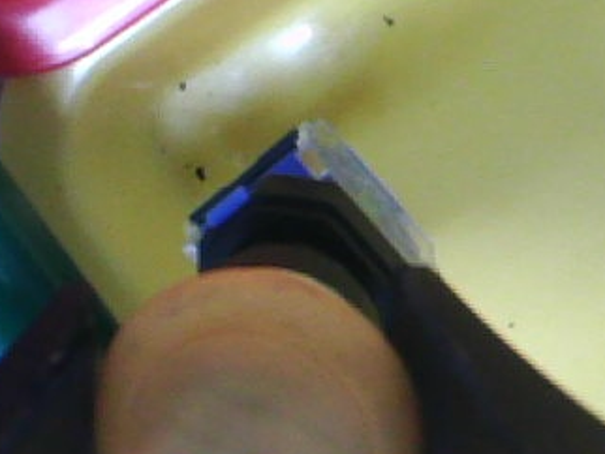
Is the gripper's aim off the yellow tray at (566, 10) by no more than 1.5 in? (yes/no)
no

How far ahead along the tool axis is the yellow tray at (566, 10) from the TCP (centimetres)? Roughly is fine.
8 cm

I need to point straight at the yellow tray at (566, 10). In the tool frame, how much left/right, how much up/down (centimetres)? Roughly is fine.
right by 6 cm and up by 2 cm

